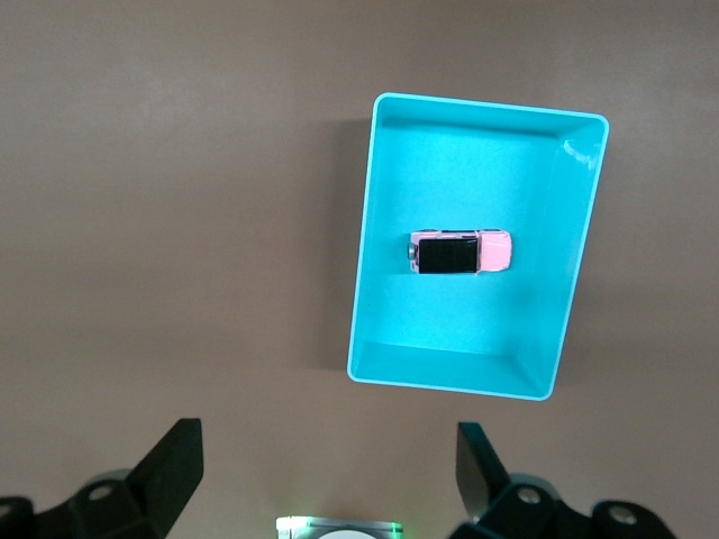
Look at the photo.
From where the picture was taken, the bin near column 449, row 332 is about 59.0 cm away.
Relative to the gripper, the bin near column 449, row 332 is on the right.
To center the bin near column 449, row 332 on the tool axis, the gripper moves 13.4 cm right and 7.3 cm down.
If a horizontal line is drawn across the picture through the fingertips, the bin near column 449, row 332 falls above it.
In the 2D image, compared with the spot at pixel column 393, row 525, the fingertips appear higher.
